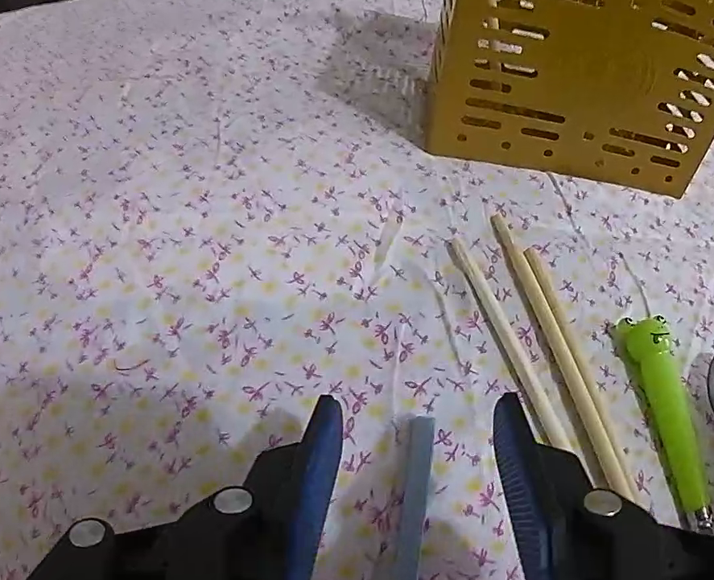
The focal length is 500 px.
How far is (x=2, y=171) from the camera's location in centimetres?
22.3

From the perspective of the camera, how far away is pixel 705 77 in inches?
7.30

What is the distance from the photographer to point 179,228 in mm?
204

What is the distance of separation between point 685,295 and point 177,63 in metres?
0.325

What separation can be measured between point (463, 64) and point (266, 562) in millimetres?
208

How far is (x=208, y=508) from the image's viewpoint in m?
0.077

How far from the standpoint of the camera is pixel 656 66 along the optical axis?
0.185 meters

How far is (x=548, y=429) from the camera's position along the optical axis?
6.11 inches

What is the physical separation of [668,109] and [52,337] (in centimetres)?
29.9

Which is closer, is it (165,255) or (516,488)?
(516,488)

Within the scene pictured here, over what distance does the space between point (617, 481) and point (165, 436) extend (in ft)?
0.495

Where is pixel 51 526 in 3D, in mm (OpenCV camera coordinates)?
(-102, 75, 126)

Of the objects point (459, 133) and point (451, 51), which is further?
point (459, 133)

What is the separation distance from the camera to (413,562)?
5.13 inches

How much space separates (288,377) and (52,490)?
9.4cm

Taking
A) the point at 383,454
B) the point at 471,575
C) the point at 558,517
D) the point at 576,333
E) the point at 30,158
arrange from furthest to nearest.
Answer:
the point at 30,158 > the point at 576,333 > the point at 383,454 > the point at 471,575 > the point at 558,517

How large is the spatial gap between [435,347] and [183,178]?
0.140 metres

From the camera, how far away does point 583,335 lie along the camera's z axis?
0.598 feet

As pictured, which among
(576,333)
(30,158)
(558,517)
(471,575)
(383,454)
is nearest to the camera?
(558,517)

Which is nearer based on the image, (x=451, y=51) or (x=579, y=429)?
(x=579, y=429)

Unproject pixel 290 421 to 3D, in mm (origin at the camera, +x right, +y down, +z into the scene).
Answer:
(-22, 42, 158)

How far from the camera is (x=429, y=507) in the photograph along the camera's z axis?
142 mm

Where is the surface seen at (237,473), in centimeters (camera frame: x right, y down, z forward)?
(-3.8, 5.7, 14.6)
